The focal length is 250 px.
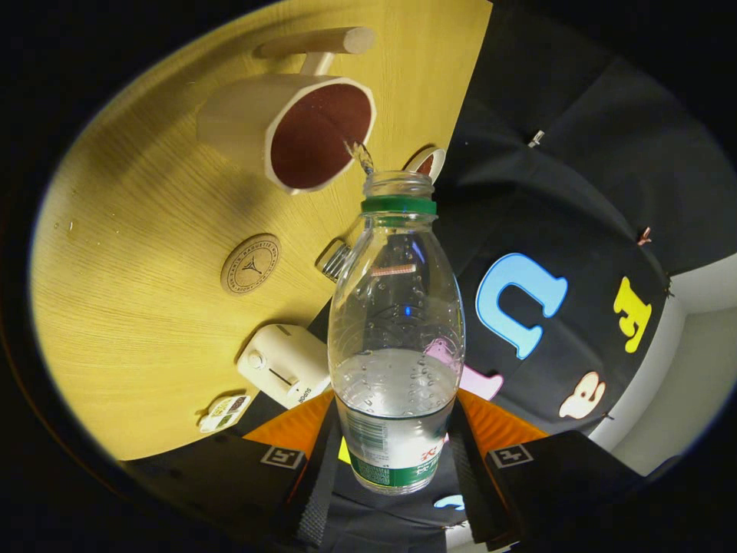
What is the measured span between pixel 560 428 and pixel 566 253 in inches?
31.68

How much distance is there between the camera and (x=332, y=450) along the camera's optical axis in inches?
3.30

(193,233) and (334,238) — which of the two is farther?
(334,238)

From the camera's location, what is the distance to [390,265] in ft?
0.30

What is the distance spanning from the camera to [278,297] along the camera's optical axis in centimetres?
40.6

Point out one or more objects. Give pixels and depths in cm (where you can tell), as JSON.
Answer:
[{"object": "round wooden coaster", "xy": [250, 264], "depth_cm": 29.1}, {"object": "small white toaster-like box", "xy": [284, 365], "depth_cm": 36.2}, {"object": "beige cup", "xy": [261, 127], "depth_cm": 7.8}, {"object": "yellow table", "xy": [131, 253]}, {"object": "flat sticker-like packet", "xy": [223, 413], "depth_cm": 39.4}, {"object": "thin stream", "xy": [363, 158]}]

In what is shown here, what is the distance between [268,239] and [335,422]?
256mm

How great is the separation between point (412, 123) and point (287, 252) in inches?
13.19

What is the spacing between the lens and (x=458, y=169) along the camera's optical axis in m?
0.82

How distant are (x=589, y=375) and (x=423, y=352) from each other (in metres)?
1.05

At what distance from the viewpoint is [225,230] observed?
221mm

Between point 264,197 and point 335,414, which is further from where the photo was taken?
point 264,197

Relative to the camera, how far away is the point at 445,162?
32.65 inches

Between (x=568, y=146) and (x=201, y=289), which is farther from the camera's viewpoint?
(x=568, y=146)

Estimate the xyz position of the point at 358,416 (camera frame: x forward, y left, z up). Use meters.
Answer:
(0.094, 0.006, -0.069)

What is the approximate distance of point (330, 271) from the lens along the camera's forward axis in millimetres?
456

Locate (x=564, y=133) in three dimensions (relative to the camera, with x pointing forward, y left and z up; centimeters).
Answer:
(57.3, -70.9, 64.8)

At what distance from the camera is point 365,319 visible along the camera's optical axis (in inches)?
3.57
